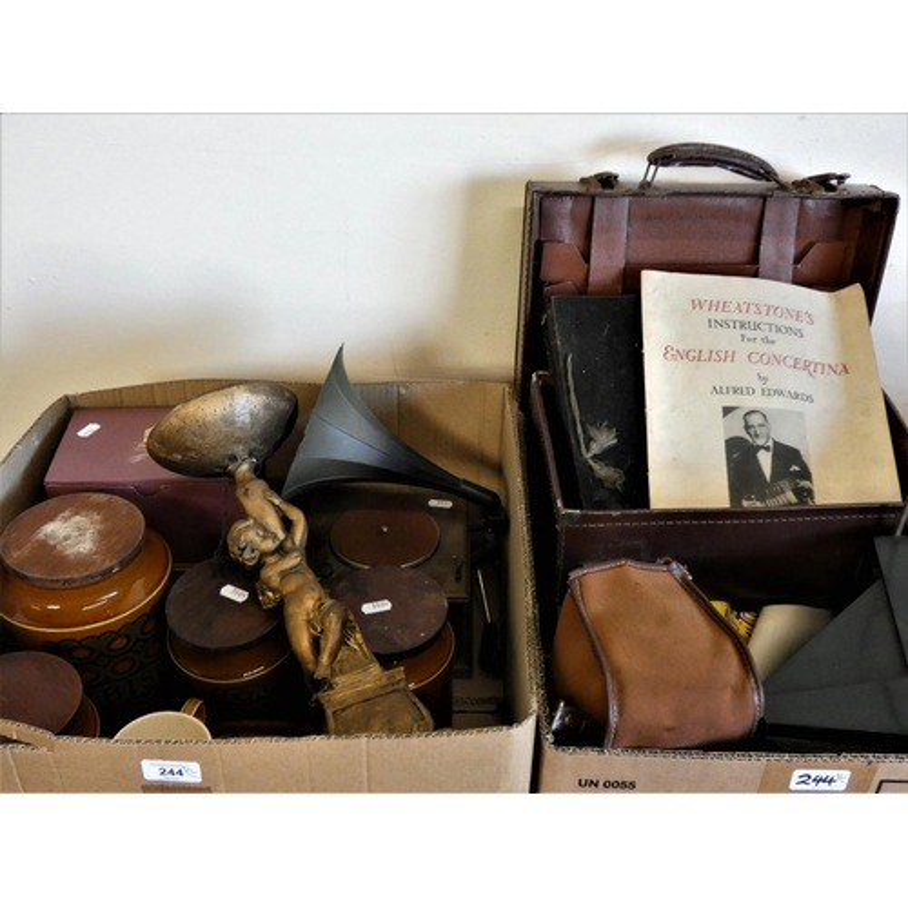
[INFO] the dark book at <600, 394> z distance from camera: 130 centimeters.
